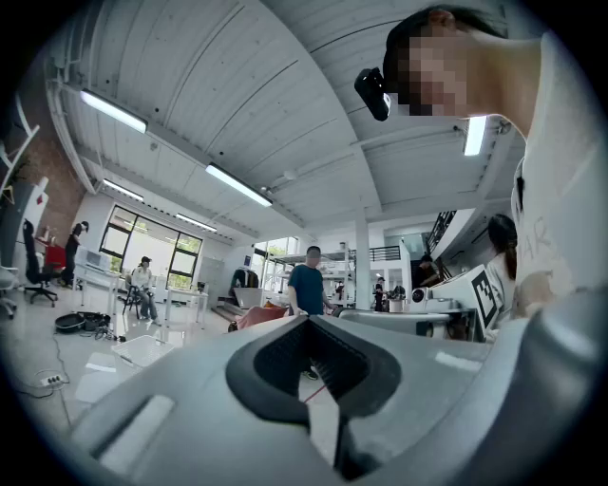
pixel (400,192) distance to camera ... 2.23 meters
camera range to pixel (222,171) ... 1.67 meters
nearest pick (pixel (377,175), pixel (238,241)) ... pixel (377,175)
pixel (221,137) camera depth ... 1.50 meters
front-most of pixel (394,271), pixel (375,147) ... pixel (375,147)
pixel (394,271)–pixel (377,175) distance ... 6.78 meters
